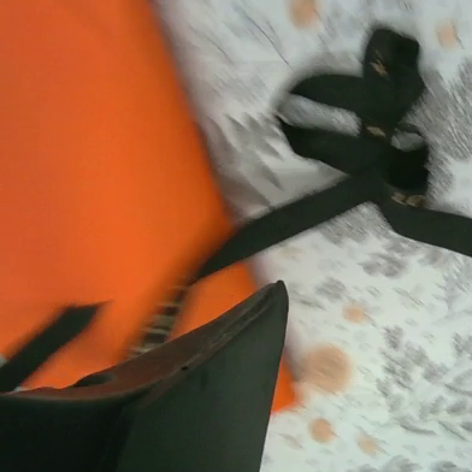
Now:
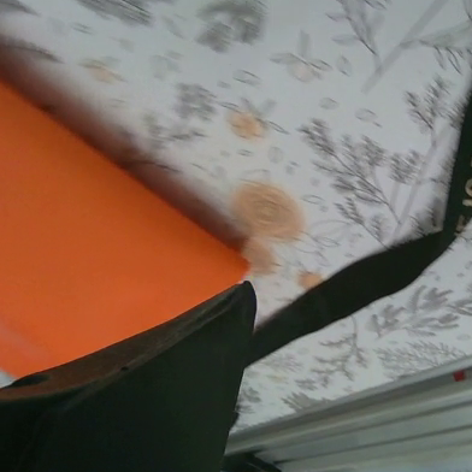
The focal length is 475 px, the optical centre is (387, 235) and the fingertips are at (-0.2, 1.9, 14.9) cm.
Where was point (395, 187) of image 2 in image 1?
[420, 380]
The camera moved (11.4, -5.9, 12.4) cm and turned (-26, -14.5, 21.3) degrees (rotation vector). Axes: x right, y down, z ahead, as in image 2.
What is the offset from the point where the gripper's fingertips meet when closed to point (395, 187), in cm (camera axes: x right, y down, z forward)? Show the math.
Match in image 1: (420, 380)
Lens distortion: small
Corrected for the turn = (420, 380) rotated by (26, 14.5, -21.3) degrees = (555, 119)
Disparity in x = 555 - 395 = 160 px
Pixels from centre = 555 - 387 = 168 px
Depth = (focal length * move right - pixels from centre * move ahead) / disparity = (475 * 11.4 - 168 * 12.4) / 160 = (5415 - 2083.2) / 160 = 3331.8 / 160 = 20.8 cm
Right of the camera = (x - centre x) * depth / focal length = (395 - 387) * 20.8 / 475 = 0.4 cm
Down from the camera = (y - centre y) * depth / focal length = (187 - 235) * 20.8 / 475 = -2.1 cm
Offset = (right, down, depth) - fingertips = (0.4, -2.1, 20.8) - (-0.2, 1.9, 14.9) = (0.6, -4.0, 5.9) cm
Between the fingers? no
